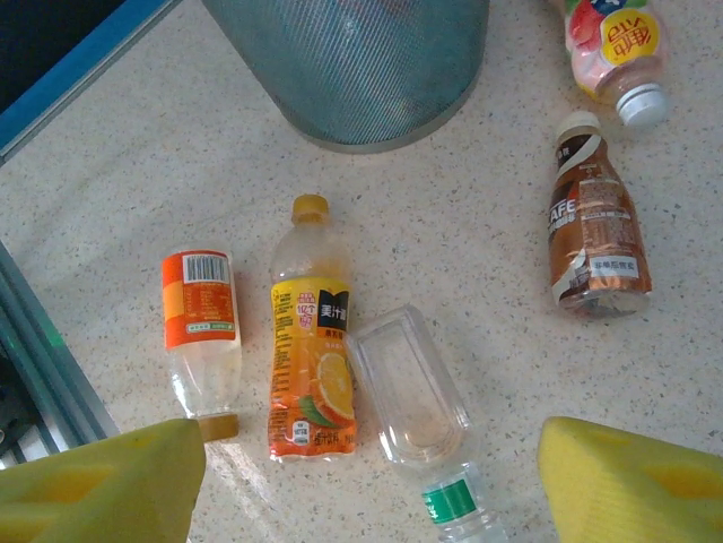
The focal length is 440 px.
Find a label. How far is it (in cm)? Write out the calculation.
Pixel: (197, 276)
Endpoints: (193, 252), (201, 341)
Apparent size = √((201 − 193)² + (341 − 252)²) = 89 px
Real size ≈ 7.2 cm
Depth = focal length × real size ÷ apparent size = 440 × 7.2 ÷ 89 = 35.6 cm
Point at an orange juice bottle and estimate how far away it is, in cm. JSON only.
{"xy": [312, 423], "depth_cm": 28.6}
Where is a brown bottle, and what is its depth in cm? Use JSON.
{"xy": [601, 276], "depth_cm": 27.4}
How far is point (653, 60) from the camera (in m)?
0.323
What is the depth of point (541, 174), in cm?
37.3
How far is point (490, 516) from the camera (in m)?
0.269
